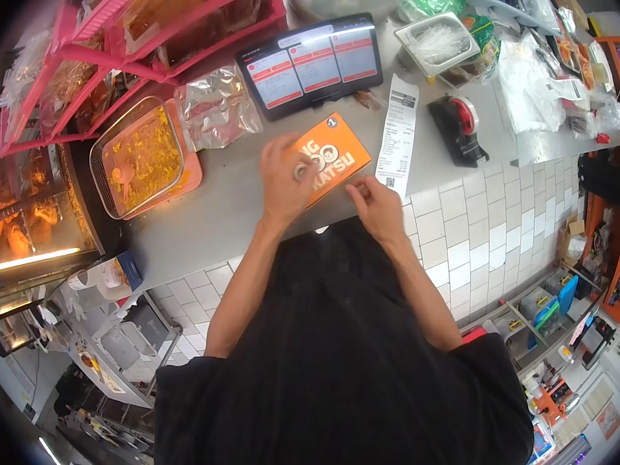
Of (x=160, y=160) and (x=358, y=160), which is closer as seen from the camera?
(x=358, y=160)

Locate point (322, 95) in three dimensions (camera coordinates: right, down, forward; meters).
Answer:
(0.021, -0.269, 0.415)

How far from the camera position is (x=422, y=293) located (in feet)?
1.183

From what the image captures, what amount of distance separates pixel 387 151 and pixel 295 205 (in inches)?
9.13

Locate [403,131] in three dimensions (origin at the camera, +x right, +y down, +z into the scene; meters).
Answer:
(0.196, -0.213, 0.443)

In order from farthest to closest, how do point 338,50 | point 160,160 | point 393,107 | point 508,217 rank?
1. point 508,217
2. point 160,160
3. point 393,107
4. point 338,50

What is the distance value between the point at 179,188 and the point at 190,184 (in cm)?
3.0

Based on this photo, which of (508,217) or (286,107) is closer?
(286,107)

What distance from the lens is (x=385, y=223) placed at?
37.6 cm

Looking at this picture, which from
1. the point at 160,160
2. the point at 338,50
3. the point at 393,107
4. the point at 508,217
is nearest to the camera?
the point at 338,50

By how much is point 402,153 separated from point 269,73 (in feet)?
1.025

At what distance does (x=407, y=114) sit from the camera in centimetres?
42.4

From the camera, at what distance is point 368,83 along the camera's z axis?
0.402 metres

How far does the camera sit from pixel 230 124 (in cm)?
43.8

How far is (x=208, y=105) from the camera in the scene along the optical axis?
0.422 meters

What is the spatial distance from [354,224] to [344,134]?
206mm

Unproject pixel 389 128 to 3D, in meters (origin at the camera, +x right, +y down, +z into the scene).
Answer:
(0.159, -0.212, 0.433)

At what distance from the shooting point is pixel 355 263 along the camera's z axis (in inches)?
16.41

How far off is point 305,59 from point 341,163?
209 millimetres

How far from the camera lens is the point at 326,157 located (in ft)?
1.353

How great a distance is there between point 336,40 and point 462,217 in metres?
1.545

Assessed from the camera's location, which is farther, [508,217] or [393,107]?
[508,217]

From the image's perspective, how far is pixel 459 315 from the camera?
1530mm
